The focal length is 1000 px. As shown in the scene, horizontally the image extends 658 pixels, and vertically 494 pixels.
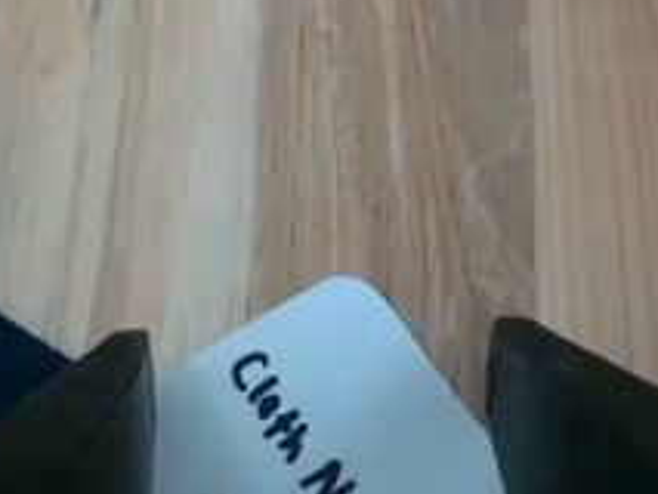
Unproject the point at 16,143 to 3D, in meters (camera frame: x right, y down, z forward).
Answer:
(-0.044, -0.015, 0.138)

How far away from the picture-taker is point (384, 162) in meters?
0.13

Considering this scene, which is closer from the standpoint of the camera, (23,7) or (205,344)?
(205,344)

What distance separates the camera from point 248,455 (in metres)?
0.11

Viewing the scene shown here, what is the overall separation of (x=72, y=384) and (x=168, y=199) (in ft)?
0.15

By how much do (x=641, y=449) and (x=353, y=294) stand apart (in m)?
0.05

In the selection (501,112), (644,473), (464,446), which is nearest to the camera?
(644,473)

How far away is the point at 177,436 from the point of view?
11.2cm

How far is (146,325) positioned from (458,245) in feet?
0.13

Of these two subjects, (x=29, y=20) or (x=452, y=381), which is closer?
(x=452, y=381)

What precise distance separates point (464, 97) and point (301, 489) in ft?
0.18

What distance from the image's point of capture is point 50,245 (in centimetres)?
13.0

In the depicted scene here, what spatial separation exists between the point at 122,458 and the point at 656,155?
76 mm

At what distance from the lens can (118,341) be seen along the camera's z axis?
10.2cm

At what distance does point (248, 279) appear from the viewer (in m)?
0.12

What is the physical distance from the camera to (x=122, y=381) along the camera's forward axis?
8.9cm

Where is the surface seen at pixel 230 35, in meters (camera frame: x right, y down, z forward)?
(-0.014, -0.030, 0.141)

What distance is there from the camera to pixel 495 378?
10.8 centimetres

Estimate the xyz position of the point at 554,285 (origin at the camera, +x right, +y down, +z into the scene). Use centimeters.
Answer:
(2.6, 0.4, 12.1)

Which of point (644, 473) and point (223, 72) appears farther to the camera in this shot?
point (223, 72)

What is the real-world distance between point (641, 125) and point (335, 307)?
45mm

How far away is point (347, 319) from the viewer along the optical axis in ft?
0.39

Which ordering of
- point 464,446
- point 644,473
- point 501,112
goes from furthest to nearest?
point 501,112 → point 464,446 → point 644,473
